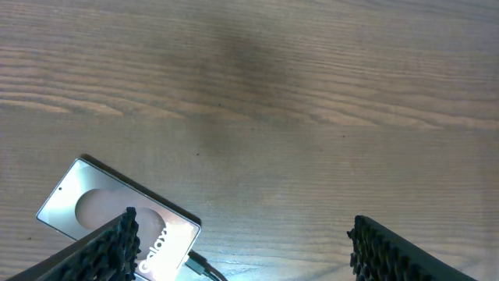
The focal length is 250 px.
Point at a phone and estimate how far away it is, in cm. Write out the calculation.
Pixel: (94, 193)
Opposite edges: (58, 183), (186, 259)
Span in pixels = √((186 - 58)² + (259 - 183)²) = 149 px
Real span ≈ 16.3 cm
Distance from the camera = focal length · real span / span in pixels = 250 · 16.3 / 149 = 27.3 cm
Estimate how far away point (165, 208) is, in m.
0.288
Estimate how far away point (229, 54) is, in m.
0.346
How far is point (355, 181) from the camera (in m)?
0.338
